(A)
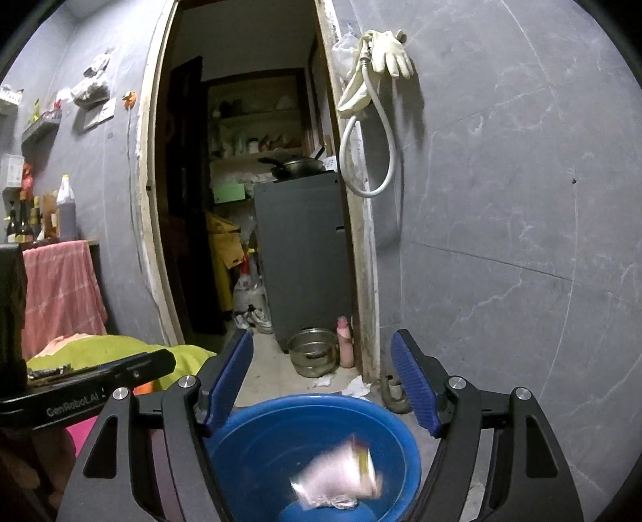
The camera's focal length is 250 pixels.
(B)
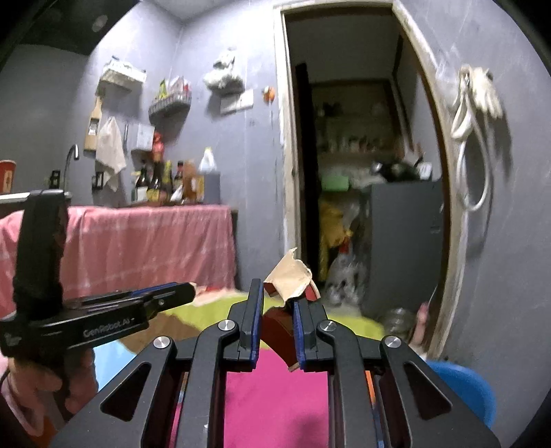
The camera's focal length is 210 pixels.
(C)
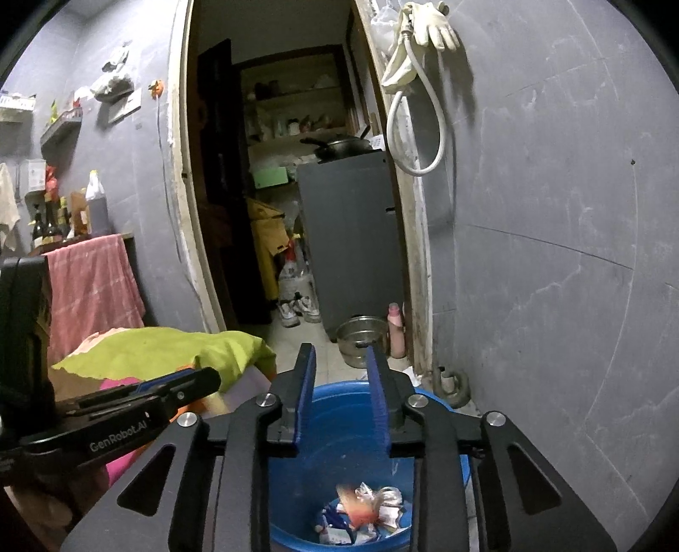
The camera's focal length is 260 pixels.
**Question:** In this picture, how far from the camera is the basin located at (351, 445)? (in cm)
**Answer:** 37.3 centimetres.

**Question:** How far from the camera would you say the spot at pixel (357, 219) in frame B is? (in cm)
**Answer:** 162.0 centimetres.

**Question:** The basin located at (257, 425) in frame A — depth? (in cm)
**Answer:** 30.8 centimetres.

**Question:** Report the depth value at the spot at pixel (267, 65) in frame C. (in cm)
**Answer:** 155.7 centimetres.

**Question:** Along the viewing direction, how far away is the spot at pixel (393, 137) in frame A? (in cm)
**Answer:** 67.3 centimetres.

